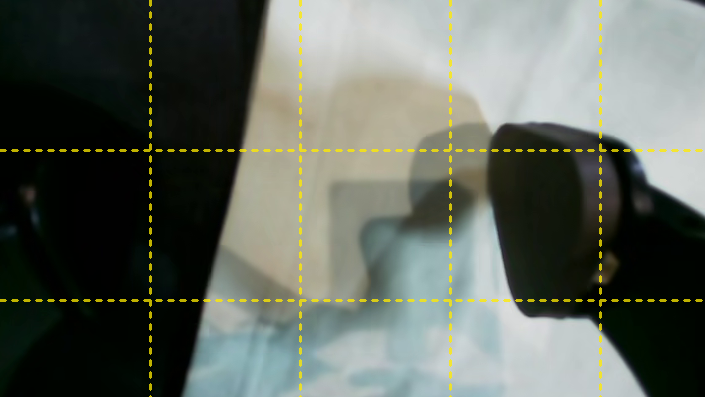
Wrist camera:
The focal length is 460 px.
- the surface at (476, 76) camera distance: 11.9 cm
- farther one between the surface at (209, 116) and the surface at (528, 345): The surface at (528, 345)
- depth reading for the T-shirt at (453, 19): 11.5 cm
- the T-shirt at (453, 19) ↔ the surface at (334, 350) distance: 9.5 cm
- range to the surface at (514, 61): 12.0 cm
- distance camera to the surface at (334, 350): 13.1 cm
